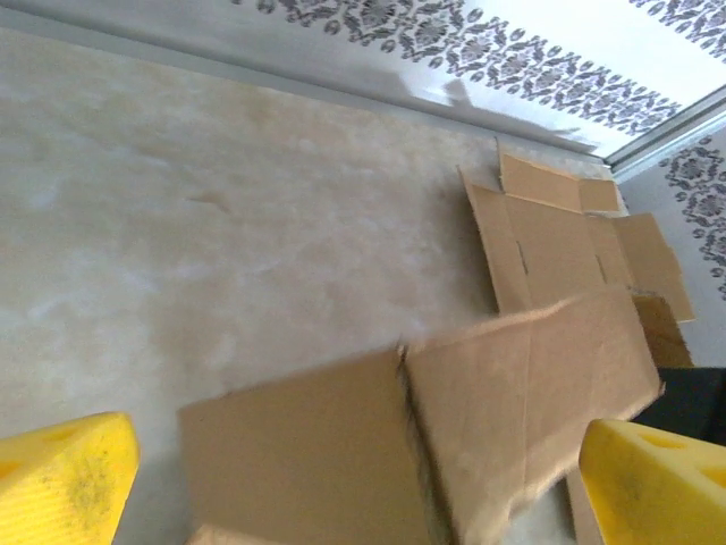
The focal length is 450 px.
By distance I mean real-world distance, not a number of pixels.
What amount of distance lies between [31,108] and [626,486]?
34.3 centimetres

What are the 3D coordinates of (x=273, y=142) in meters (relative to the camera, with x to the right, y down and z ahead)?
(-0.065, -0.107, 0.357)

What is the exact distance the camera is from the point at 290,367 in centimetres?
29.5

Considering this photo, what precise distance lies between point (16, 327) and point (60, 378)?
0.035 m

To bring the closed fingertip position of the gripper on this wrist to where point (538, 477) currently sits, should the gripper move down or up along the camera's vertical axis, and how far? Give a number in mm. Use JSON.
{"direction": "down", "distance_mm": 20}

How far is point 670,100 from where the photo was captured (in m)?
0.595

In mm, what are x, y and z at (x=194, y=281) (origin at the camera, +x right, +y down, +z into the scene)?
(-102, 3, 284)

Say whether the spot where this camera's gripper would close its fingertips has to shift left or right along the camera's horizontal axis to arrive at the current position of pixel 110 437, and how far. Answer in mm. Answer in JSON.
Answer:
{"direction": "left", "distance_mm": 48}

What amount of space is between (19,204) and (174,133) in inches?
4.26

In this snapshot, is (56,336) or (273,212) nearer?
(56,336)

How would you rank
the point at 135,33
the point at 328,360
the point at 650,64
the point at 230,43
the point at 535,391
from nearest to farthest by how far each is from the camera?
the point at 535,391 → the point at 328,360 → the point at 135,33 → the point at 230,43 → the point at 650,64

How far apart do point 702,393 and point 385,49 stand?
365mm

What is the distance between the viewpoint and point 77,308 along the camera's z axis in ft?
0.803

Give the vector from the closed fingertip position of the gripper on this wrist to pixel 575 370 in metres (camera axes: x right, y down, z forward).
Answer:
(0.072, -0.003, 0.054)

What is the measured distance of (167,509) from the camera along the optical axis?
23.2cm

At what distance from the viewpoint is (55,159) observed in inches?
10.51

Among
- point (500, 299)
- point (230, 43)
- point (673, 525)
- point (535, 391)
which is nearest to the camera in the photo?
point (673, 525)

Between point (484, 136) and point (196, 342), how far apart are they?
0.422 metres

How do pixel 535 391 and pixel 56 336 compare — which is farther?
pixel 56 336

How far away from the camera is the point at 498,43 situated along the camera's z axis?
438 millimetres

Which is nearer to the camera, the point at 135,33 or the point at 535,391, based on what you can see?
the point at 535,391

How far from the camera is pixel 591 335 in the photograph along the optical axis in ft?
0.527

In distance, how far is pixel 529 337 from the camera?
0.456 ft

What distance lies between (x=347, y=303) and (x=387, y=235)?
7.9cm

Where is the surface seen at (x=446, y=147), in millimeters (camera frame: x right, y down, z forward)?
(96, -137, 472)

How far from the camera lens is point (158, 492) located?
0.233 m

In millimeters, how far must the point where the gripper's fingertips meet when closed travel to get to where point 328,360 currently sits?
219
